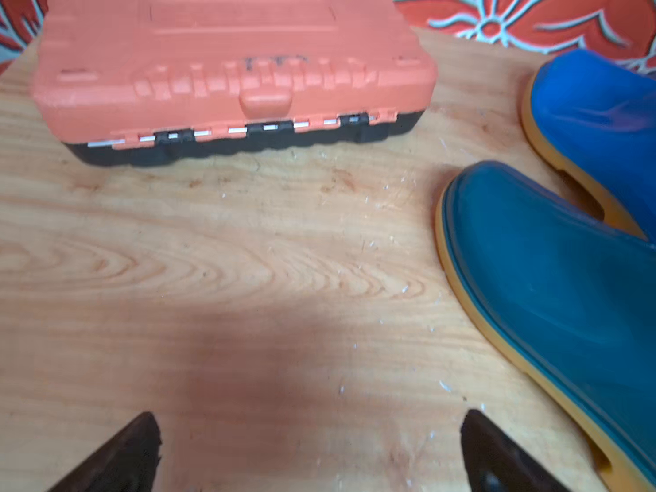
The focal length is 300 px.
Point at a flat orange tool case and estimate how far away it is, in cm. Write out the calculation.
Location: (233, 69)
Endpoints: (32, 83), (435, 83)
Size in the image = 435 - 32 = 403 px
True size ≈ 25.2 cm
Depth = focal length · true size / size in the image = 300 · 25.2 / 403 = 18.8 cm
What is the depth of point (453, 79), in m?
0.317
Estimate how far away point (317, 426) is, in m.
0.152
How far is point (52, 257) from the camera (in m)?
0.178
